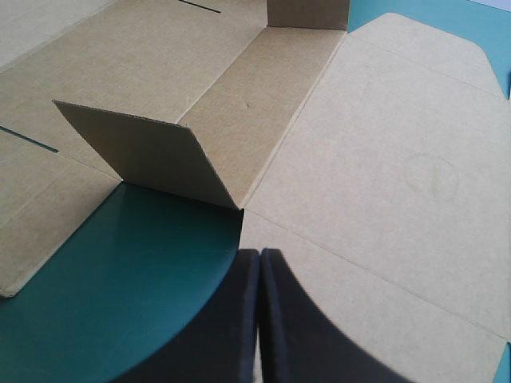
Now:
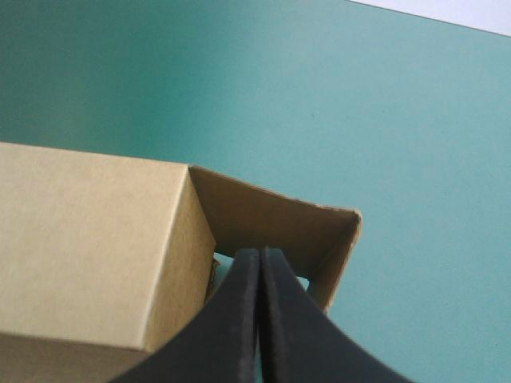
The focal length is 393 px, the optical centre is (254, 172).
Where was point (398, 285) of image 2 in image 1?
[500, 201]
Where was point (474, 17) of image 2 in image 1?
out of view
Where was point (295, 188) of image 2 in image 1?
[373, 97]
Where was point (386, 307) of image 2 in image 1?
[483, 219]
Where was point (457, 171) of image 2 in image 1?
out of view
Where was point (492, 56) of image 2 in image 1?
out of view
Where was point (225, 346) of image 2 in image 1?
on the gripper
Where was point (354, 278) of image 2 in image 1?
[440, 183]
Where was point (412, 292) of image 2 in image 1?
out of view
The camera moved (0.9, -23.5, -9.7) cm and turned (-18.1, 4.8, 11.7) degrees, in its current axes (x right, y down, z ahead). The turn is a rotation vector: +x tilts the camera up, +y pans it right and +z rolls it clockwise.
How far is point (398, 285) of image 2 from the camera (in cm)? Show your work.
In image 1: (500, 201)
Lens distortion: small
Without the rotation = (500, 201) rotated by (18.1, -4.8, -11.7) degrees = (454, 29)
Disparity in y = 29 − 285 = -256 px
Pixels from centre = 29 − 172 = -143 px
Depth = (focal length × move down − pixels from centre × move ahead) / disparity = (393 × (-23.5) − (-143) × (-9.7)) / (-256) = (-9235.5 − 1387.1) / (-256) = -10622.6 / (-256) = 41.5 cm
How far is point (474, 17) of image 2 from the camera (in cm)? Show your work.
In image 1: out of view, so can't triangulate
Estimated depth ≈ 58.0 cm
